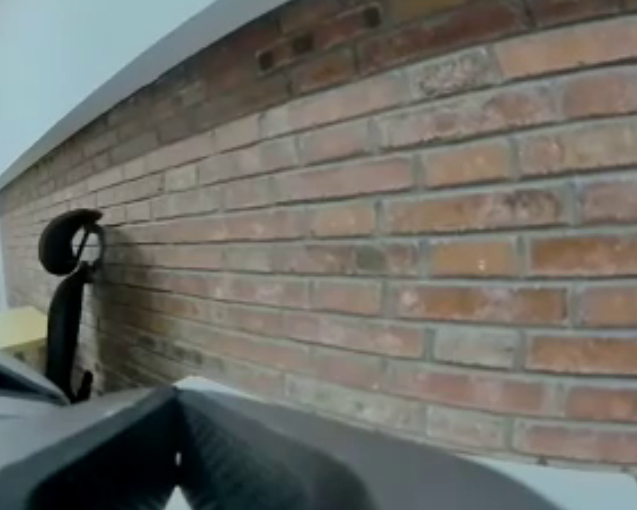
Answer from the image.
Question: Work out which of point (359, 182) and point (89, 311) is closer to the camera.
Answer: It looks like point (359, 182) is nearer.

Question: Of the two, point (182, 445) and point (400, 388), which is closest to the camera?
Answer: Point (182, 445) is the nearer one.

Question: ok so point (234, 506) and point (48, 343), which one is further away from the camera in this shot
Answer: Point (48, 343) is further.

Question: At what distance from the camera does point (189, 277) appear?
Answer: Estimated at 68.3 cm.

